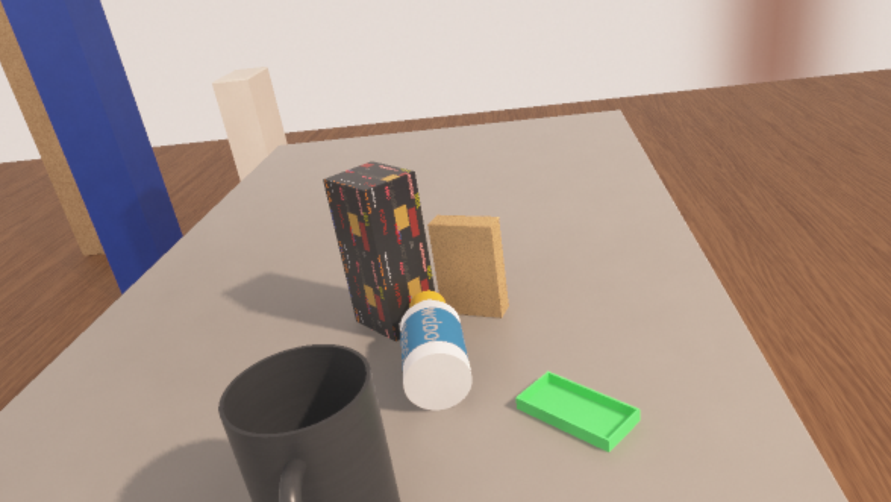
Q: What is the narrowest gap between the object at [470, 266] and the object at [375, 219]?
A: 5 millimetres
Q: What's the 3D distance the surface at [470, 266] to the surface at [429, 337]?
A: 104 millimetres
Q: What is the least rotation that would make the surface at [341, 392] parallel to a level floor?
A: 90 degrees
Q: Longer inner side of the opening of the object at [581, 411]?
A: 71 millimetres
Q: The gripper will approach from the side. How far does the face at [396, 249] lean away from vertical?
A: 0 degrees
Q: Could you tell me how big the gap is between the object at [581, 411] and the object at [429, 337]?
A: 32 millimetres
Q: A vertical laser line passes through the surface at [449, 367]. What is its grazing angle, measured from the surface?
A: 0 degrees
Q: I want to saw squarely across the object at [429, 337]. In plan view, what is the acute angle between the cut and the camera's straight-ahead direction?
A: 85 degrees
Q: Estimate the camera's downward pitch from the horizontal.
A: 25 degrees
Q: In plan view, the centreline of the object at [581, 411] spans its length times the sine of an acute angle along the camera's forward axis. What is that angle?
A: 45 degrees
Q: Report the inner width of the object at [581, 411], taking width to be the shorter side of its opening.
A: 33 millimetres
